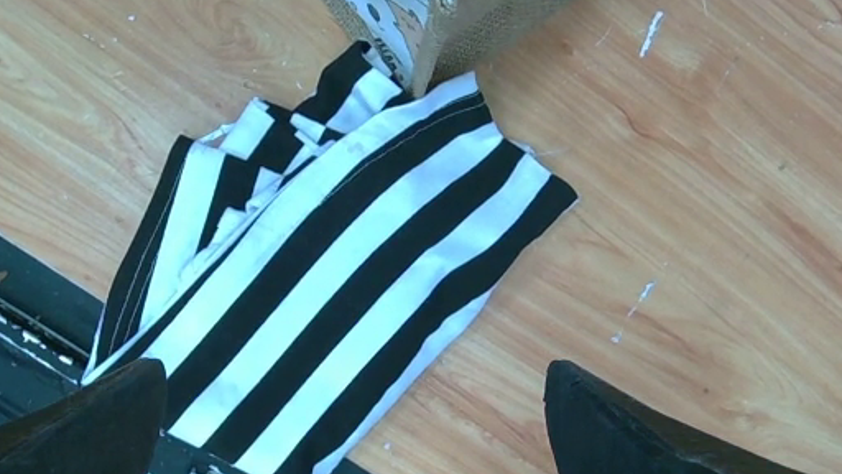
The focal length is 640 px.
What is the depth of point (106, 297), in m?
0.357
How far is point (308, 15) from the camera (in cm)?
34.2
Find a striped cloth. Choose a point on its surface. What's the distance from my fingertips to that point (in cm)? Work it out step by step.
Where the fingertips would meet: at (352, 378), depth: about 14.9 cm
Striped cloth: at (321, 247), depth: about 33.9 cm
Forward = object depth - fingertip depth = 33.9 - 14.9 = 19.0 cm
Right of the fingertips: about -2.5 cm
Down from the fingertips: about -4.4 cm
Distance = sqrt(forward^2 + right^2 + down^2) = sqrt(19.0^2 + (-2.5)^2 + (-4.4)^2) = 19.7 cm
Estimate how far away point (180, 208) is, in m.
0.338
